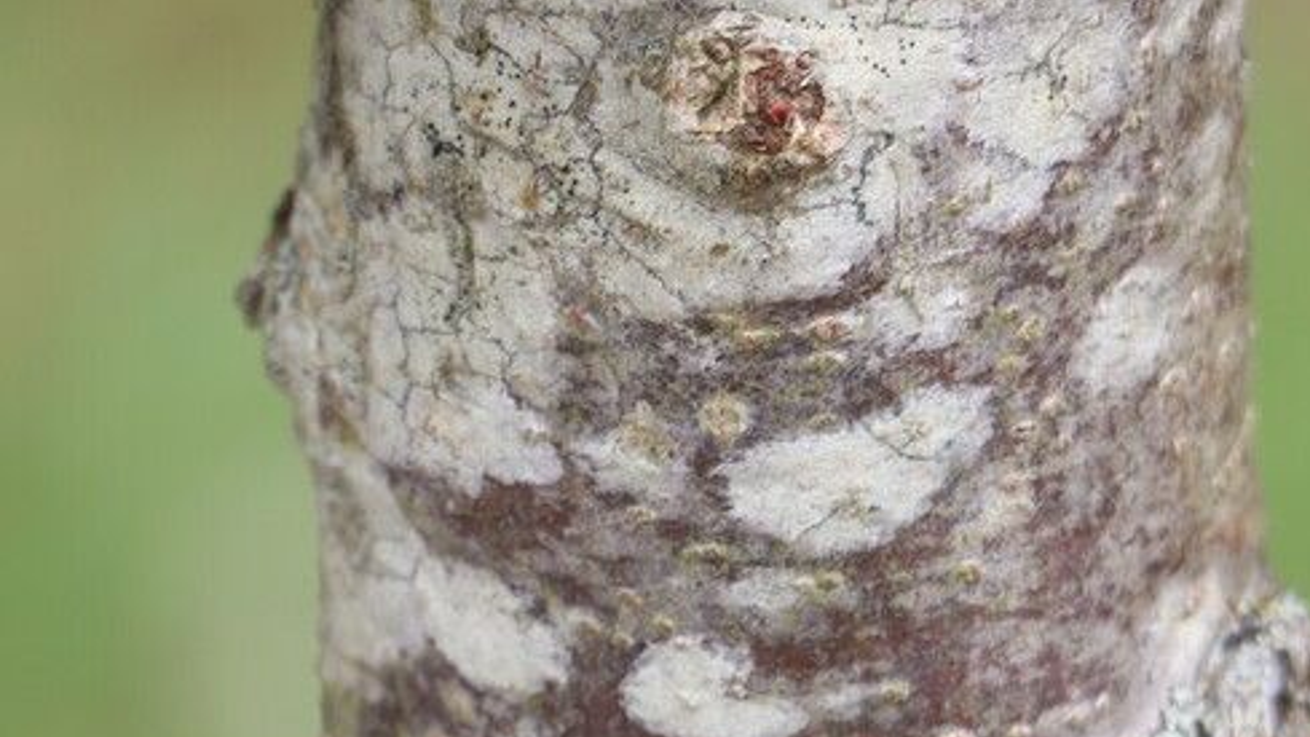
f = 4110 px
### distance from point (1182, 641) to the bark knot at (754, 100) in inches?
2.8

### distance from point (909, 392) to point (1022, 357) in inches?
0.4

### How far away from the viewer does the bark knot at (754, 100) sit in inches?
12.1

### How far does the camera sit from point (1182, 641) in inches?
13.9

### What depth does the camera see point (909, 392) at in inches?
12.7

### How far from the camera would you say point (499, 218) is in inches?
12.7

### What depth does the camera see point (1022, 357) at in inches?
12.8

